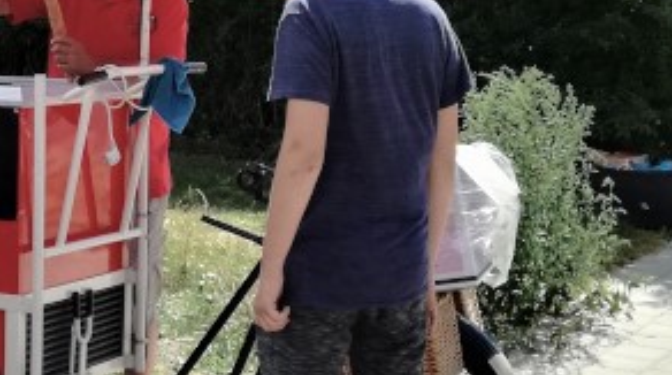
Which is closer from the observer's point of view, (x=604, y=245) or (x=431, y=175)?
(x=431, y=175)

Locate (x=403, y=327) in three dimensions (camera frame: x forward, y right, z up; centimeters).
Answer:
(369, 16, -33)

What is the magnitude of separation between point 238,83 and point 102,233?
7.35m

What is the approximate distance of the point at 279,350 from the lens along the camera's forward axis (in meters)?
3.65

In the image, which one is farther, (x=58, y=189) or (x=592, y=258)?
(x=592, y=258)

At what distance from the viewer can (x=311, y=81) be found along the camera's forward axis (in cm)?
344

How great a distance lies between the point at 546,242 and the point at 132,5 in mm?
2765

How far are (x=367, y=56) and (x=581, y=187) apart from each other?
4.35 metres

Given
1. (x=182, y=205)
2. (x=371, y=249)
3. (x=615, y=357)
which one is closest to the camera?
(x=371, y=249)

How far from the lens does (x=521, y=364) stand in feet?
22.9

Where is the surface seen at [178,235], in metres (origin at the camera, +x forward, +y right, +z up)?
(8.66, -0.87, -0.27)

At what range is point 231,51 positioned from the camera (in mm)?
12016

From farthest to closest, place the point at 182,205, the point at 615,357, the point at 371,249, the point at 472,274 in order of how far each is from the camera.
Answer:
the point at 182,205 > the point at 615,357 > the point at 472,274 > the point at 371,249

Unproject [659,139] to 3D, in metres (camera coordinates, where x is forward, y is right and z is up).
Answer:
(10.25, 2.07, 0.31)

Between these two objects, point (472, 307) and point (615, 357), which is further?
point (615, 357)

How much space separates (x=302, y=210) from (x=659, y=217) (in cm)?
682

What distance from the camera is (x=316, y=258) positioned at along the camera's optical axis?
3.58 m

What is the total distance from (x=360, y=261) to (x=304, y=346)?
0.78 ft

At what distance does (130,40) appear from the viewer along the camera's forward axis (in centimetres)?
521

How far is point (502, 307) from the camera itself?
7.28 meters

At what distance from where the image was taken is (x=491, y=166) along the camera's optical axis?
4.74 metres

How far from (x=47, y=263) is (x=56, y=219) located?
13 cm

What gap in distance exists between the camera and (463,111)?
7.80 m
